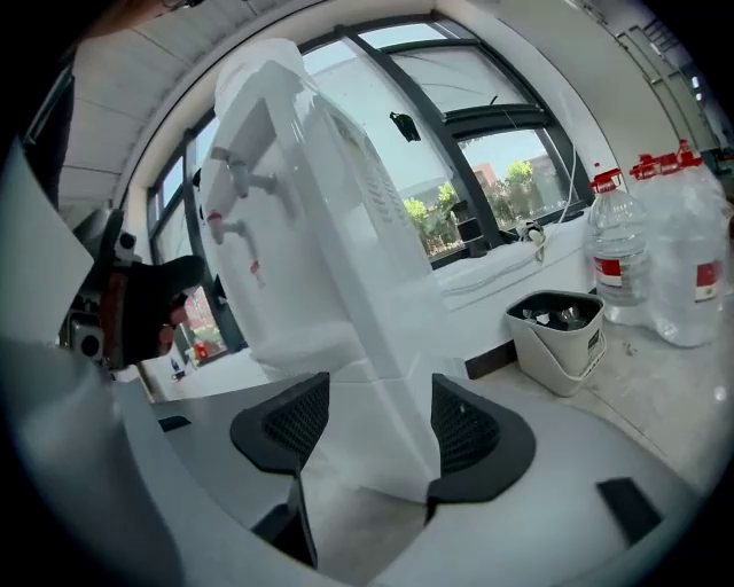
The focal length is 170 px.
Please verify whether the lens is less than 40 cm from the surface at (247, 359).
No
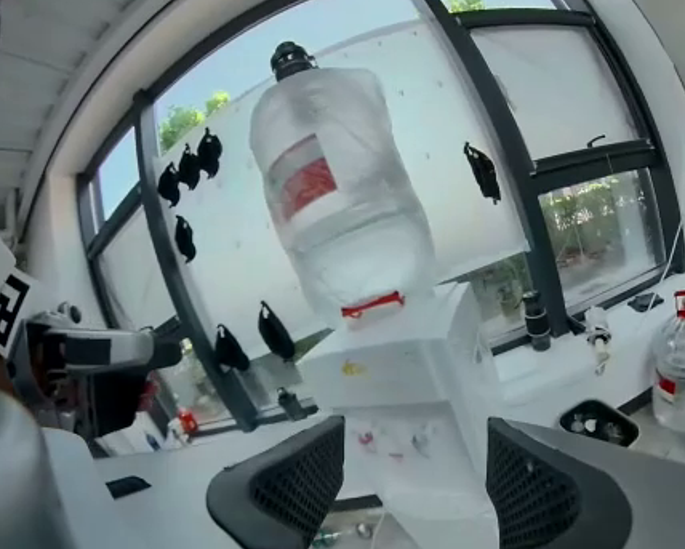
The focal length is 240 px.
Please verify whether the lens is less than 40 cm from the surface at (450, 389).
Yes
